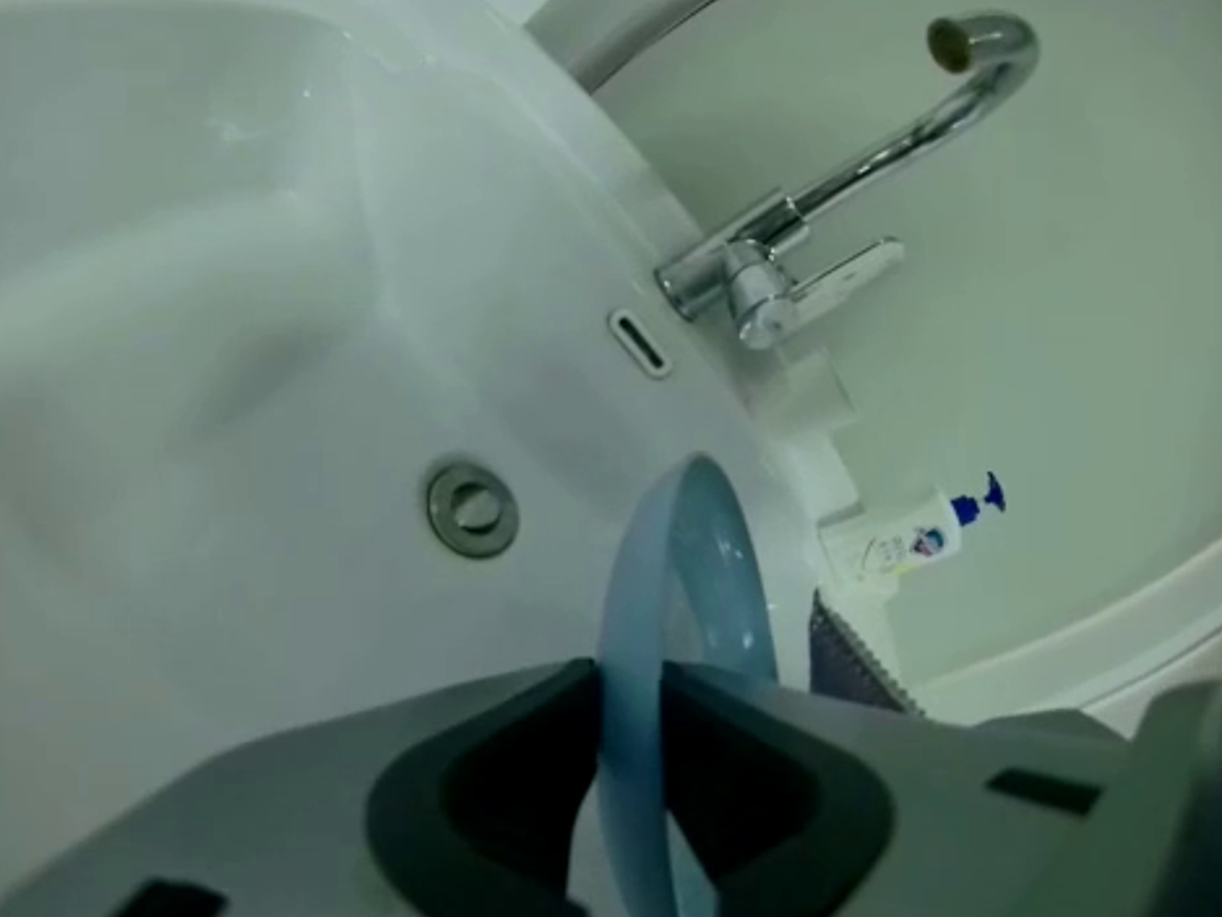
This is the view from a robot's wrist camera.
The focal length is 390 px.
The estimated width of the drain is 2 inches.
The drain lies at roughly 9 inches from the camera.
